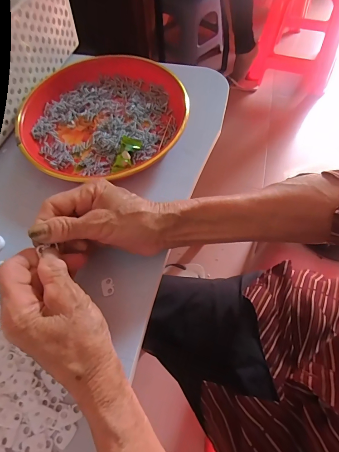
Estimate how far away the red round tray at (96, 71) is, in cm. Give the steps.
Endpoints: (16, 118), (188, 118)
Real span ≈ 23.0 cm
Span in pixels = 188 − 16 = 172 px
Focal length ≈ 290 px
Depth = focal length × real span ÷ span in pixels = 290 × 23.0 ÷ 172 = 38.8 cm
